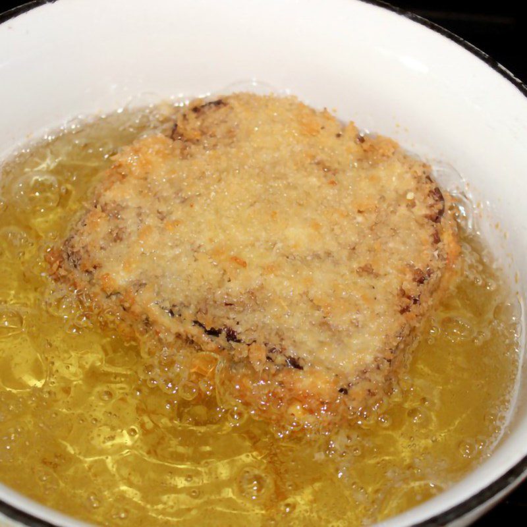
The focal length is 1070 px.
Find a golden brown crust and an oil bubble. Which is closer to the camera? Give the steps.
Golden brown crust: pixel (269, 248), depth ≈ 27.2 cm
Oil bubble: pixel (35, 192), depth ≈ 30.5 cm
Depths: 27.2 < 30.5
Closer to the camera: golden brown crust
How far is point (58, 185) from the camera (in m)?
0.31
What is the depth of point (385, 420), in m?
0.27
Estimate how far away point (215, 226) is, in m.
0.28
